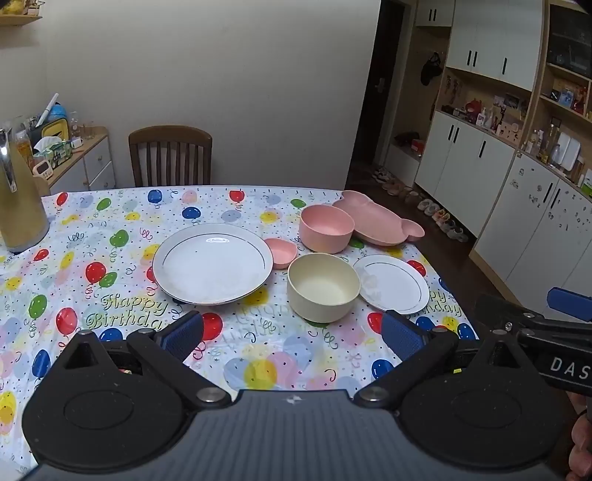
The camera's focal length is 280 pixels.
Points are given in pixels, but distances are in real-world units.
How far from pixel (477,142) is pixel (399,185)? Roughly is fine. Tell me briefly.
~1.1 meters
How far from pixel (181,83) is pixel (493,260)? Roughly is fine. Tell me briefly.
~2.3 meters
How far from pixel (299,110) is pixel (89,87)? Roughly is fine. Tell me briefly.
~1.1 meters
